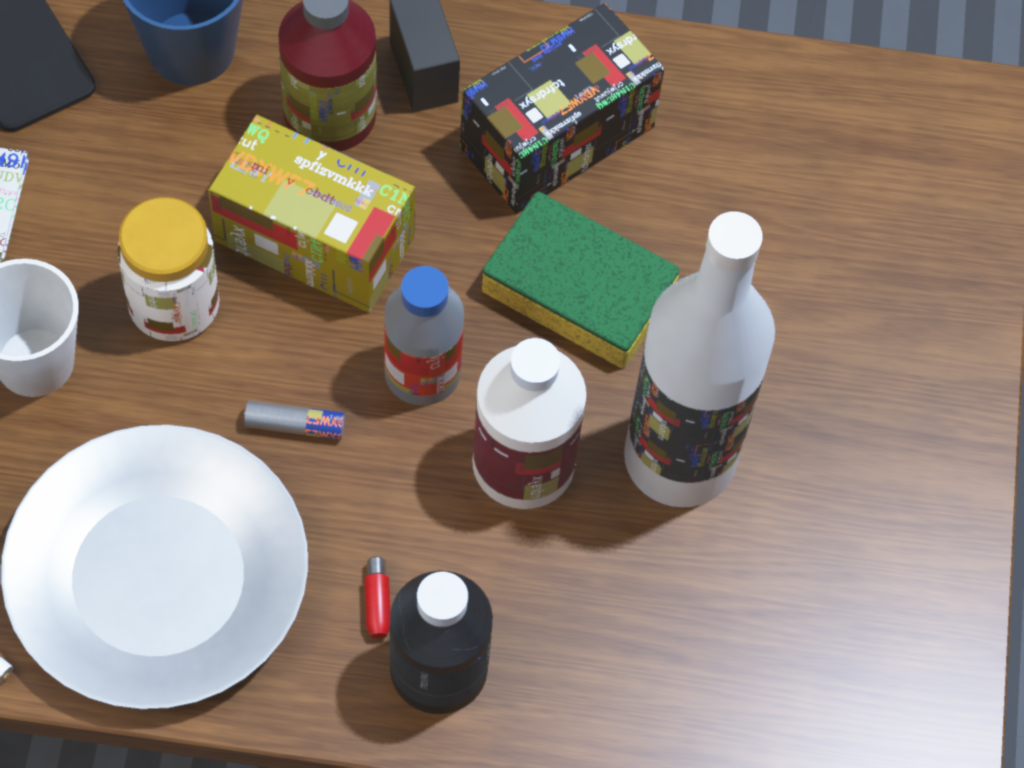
Q1. What distance separates the jar at [168, 269] from the camera? Use metres. Just the number.
A1. 1.64

Q2. How far is the bottle at [440, 641] from where the picture was taken? Use metres. Just the number.
A2. 1.53

Q3. Tell me how far into the scene the box at [312, 213] sits, measured from the camera. Use metres. Just the number.
A3. 1.70

Q4. What is the depth value of the battery at [294, 419]? Use metres. Just the number.
A4. 1.69

